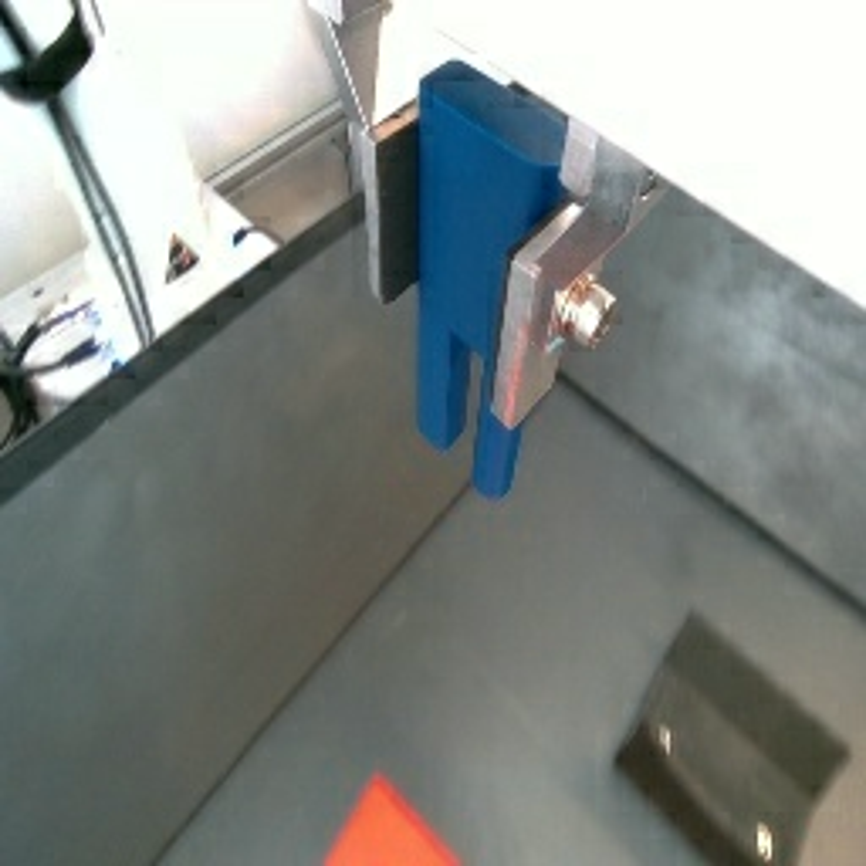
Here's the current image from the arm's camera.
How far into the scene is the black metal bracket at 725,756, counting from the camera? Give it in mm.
395 mm

